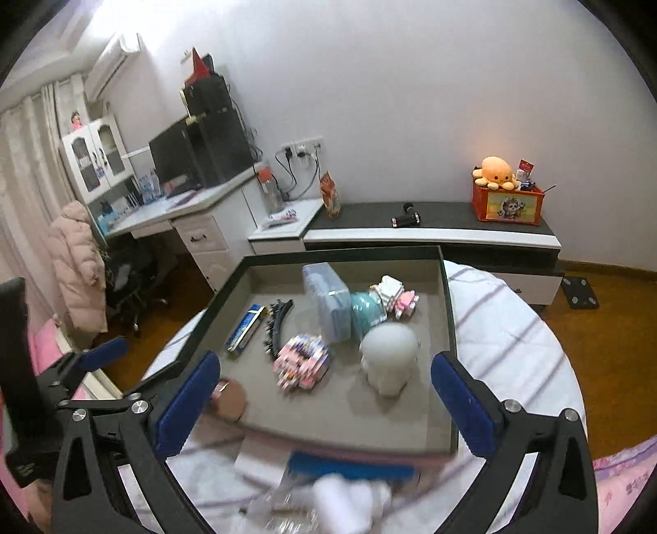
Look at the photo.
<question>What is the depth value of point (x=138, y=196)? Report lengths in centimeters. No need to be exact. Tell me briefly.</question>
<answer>Relative to the camera, point (x=138, y=196) sits at a depth of 182 centimeters.</answer>
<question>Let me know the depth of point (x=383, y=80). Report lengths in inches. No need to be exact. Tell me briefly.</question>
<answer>Seen from the camera, point (x=383, y=80) lies at a depth of 34 inches.</answer>
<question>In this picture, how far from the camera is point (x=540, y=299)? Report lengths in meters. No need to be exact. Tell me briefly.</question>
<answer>The depth of point (x=540, y=299) is 0.86 meters.</answer>
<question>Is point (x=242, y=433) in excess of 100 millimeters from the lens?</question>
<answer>Yes</answer>
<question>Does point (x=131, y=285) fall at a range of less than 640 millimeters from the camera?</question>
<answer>No</answer>
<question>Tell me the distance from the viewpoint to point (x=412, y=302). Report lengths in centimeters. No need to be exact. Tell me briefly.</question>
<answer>From the lens, point (x=412, y=302) is about 28 centimeters away.</answer>
